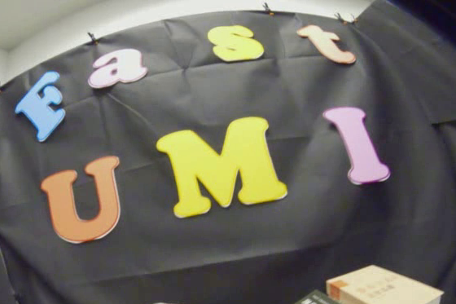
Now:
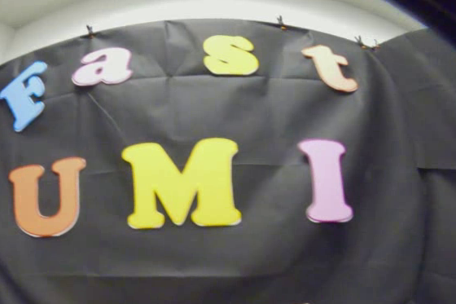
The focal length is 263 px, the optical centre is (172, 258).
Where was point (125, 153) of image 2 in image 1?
[160, 144]
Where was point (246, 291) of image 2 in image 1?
[307, 266]
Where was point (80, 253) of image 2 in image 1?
[127, 252]
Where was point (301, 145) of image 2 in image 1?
[326, 114]
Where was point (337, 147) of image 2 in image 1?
[358, 112]
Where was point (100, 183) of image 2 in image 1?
[138, 178]
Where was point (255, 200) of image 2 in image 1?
[296, 171]
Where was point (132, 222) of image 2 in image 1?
[178, 211]
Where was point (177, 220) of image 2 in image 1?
[224, 202]
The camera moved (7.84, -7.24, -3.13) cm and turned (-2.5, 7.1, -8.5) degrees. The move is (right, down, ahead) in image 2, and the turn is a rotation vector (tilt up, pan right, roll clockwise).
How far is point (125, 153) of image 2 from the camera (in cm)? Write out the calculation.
Same point in image 1: (160, 144)
Lens distortion: too large to triangulate
Depth ≈ 77.5 cm
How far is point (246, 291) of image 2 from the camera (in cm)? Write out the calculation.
Same point in image 1: (307, 266)
Lens distortion: too large to triangulate
Depth ≈ 81.3 cm
